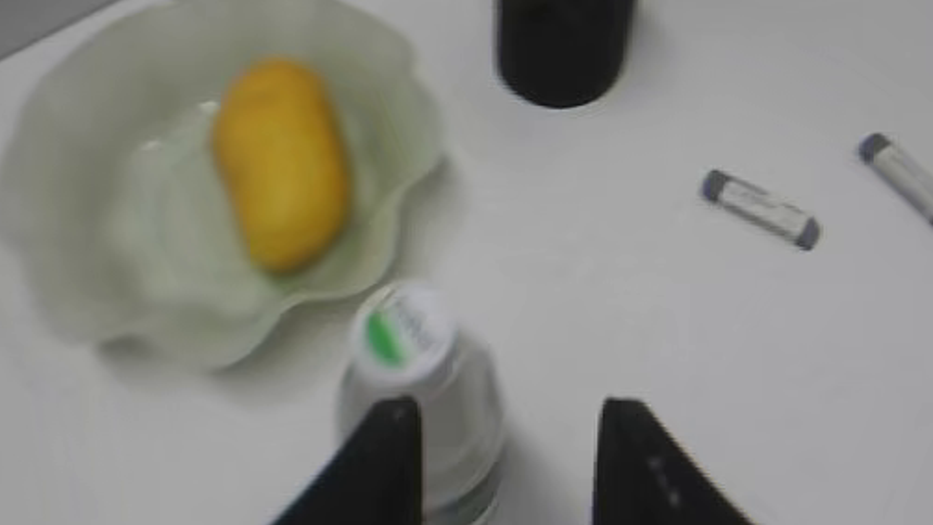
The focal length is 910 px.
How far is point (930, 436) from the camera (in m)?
0.416
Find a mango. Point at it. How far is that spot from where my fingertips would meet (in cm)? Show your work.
Where the fingertips would meet: at (508, 490), depth ~ 12.0 cm
Mango: at (279, 153), depth ~ 43.9 cm
Ahead = object depth - fingertip depth = 43.9 - 12.0 = 31.9 cm
Right of the fingertips ~ -10.3 cm
Down from the fingertips ~ -6.8 cm
Total distance = sqrt(ahead**2 + right**2 + down**2) = sqrt(31.9**2 + (-10.3)**2 + (-6.8)**2) = 34.2 cm
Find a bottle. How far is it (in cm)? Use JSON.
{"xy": [410, 351], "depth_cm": 26.1}
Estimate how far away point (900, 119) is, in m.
0.505
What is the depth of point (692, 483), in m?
0.094
